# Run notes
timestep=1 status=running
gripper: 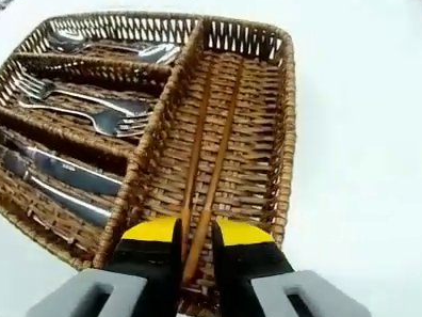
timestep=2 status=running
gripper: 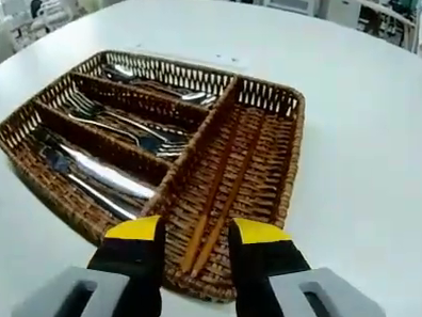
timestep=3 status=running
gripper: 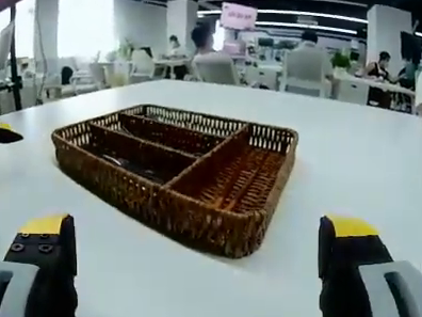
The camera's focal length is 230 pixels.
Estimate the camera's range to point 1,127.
23.1 cm from the camera.
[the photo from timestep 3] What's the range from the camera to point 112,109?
64.2 cm.
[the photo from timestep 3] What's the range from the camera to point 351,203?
About 26.5 cm.
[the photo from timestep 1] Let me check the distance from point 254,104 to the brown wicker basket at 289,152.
I get 8.8 cm.
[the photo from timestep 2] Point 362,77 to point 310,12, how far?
Estimated: 177.6 cm.
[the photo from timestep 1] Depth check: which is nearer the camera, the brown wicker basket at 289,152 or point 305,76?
The brown wicker basket at 289,152 is nearer the lens.
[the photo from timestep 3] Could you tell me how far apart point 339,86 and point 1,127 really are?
approx 267.0 cm
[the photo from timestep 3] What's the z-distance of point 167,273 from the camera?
Its depth is about 17.6 cm.
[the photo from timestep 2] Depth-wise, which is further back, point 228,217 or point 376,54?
point 376,54
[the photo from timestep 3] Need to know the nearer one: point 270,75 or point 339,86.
Looks like point 339,86.
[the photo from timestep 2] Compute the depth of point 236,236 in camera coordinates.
Approximately 10.0 cm.
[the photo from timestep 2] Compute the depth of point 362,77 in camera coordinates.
Somewhere near 41.7 cm.
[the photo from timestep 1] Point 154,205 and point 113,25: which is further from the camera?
Point 113,25 is deeper.
